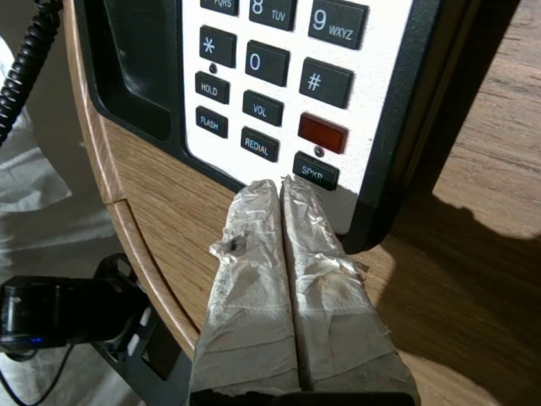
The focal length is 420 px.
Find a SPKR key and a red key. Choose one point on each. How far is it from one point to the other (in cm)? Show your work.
SPKR key: pixel (316, 169), depth ≈ 12.7 cm
Red key: pixel (323, 132), depth ≈ 11.9 cm
Difference across the image ≈ 1.0 cm
Depth difference = 12.7 - 11.9 = 0.8 cm
Total distance = sqrt(difference across the image^2 + depth difference^2) = sqrt(1.0^2 + 0.8^2) = 1.3 cm
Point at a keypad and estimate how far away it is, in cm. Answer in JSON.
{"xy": [279, 80], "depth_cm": 12.1}
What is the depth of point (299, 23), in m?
0.109
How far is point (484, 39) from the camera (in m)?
0.115
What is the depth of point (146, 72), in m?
0.180
